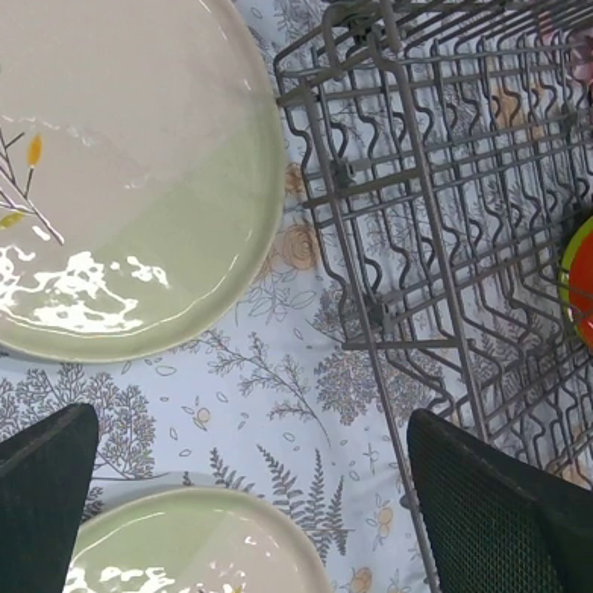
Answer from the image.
To line up with the gripper, the rack seen at (436, 96) should be shifted sideways, as seen in the image, to the left.
Measured against the cream plate seen at (58, 156), the rack seen at (436, 96) falls to the right in the image.
Pushing the rack seen at (436, 96) to the cream plate seen at (58, 156) moves it, in depth from the camera, closer
